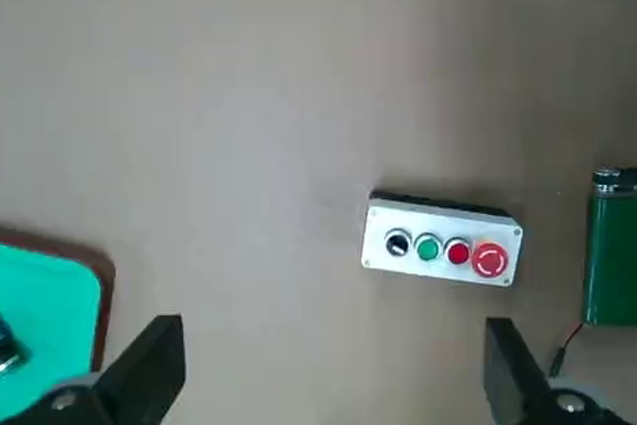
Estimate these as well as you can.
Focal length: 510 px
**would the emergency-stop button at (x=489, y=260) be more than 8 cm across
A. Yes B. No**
B.

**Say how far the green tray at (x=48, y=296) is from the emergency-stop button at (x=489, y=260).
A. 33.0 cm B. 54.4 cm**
B.

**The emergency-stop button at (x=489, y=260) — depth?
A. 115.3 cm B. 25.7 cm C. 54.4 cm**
C.

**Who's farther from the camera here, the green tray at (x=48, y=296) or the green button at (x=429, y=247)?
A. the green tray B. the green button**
A.

